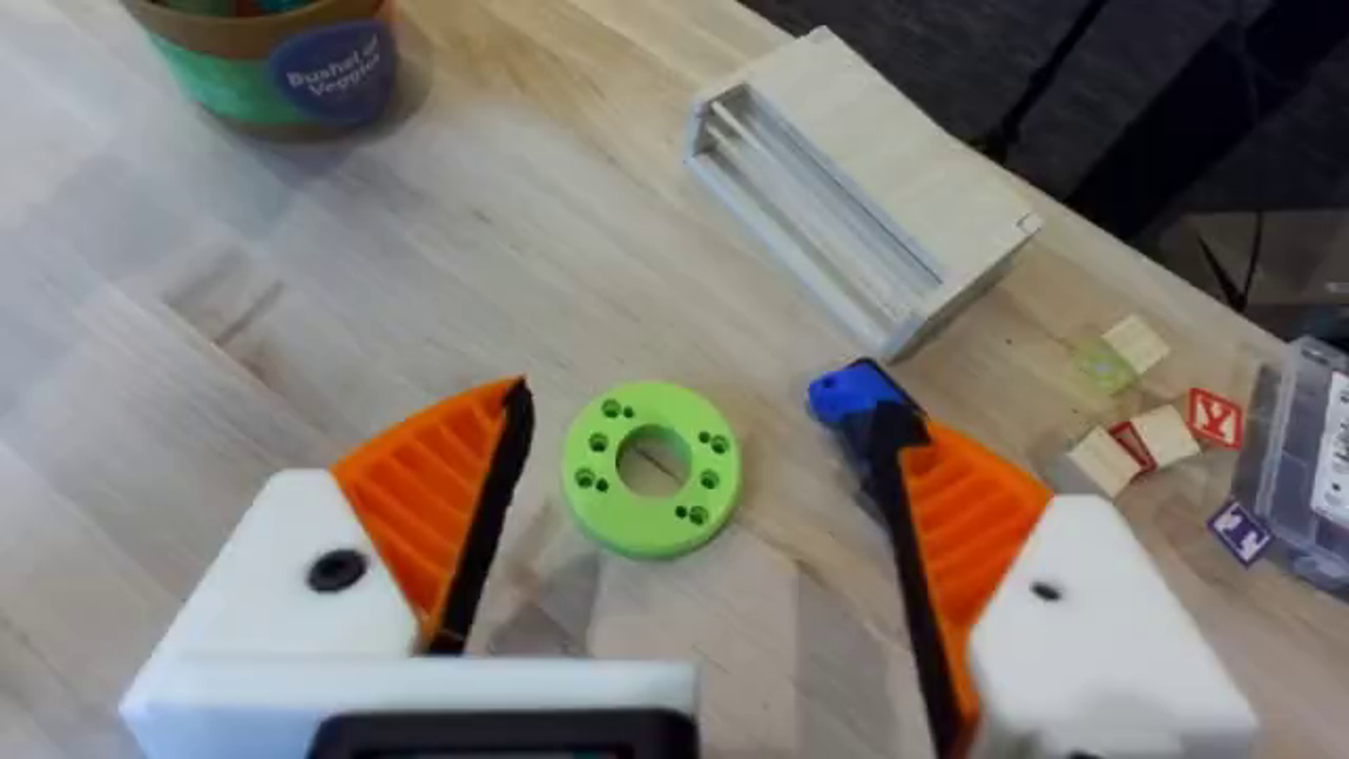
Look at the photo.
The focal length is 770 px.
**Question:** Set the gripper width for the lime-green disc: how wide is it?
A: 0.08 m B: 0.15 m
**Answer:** A

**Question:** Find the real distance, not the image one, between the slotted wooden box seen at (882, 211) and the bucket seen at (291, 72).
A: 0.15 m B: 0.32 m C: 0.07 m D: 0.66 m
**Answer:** B

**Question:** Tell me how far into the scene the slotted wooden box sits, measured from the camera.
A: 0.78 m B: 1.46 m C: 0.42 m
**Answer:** C

